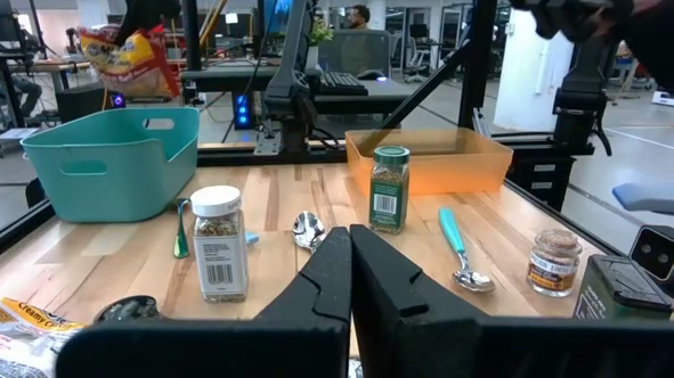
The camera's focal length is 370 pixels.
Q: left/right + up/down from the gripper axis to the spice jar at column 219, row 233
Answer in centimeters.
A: left by 9.5, down by 10.7
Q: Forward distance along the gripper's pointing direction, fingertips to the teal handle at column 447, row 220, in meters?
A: 0.339
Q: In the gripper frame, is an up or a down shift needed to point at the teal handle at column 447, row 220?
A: down
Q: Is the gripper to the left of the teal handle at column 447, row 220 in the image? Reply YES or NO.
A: YES
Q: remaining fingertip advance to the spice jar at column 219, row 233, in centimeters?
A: 19.9
